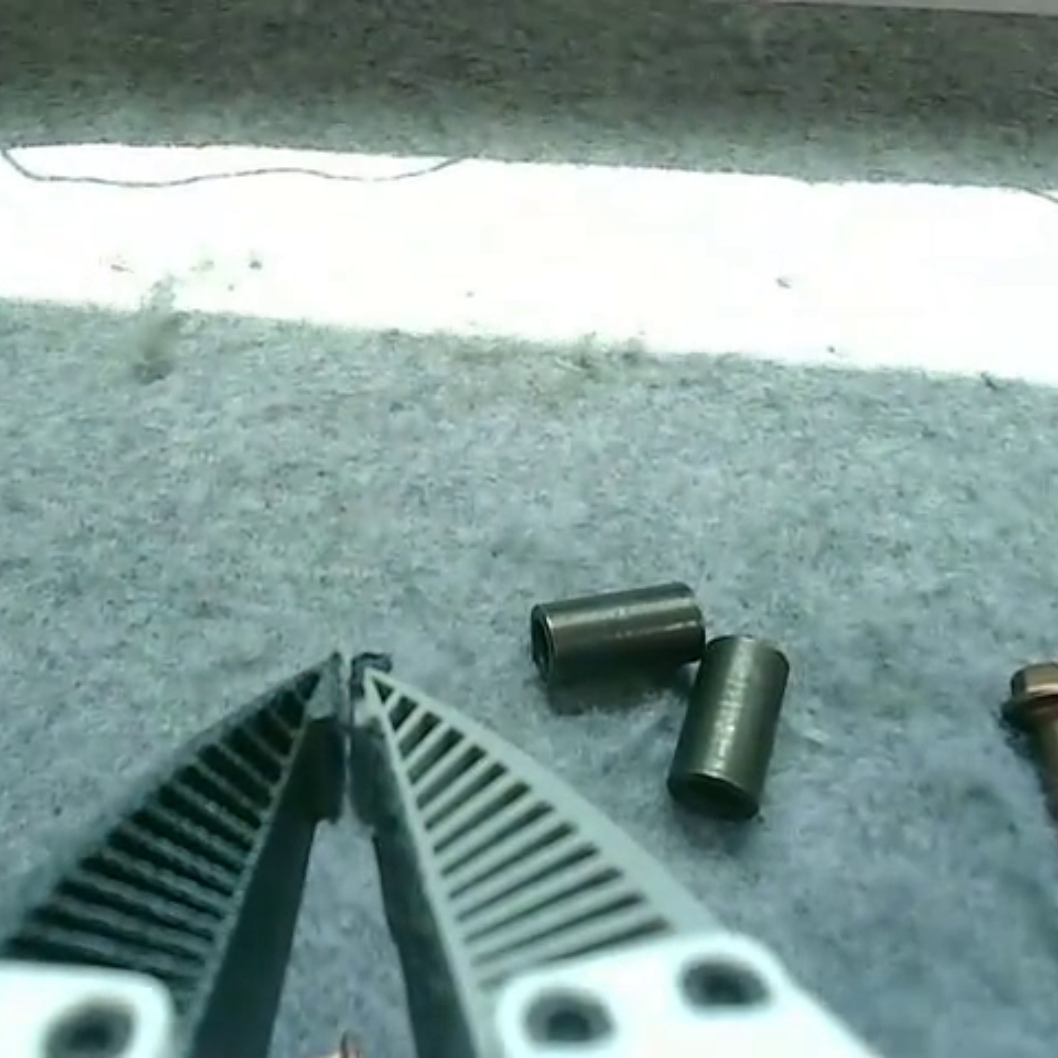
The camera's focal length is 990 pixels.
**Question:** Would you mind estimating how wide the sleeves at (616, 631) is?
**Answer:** Around 1.6 cm.

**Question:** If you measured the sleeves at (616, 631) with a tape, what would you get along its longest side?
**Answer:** Around 3.7 cm.

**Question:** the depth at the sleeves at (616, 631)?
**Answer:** Around 21.1 cm.

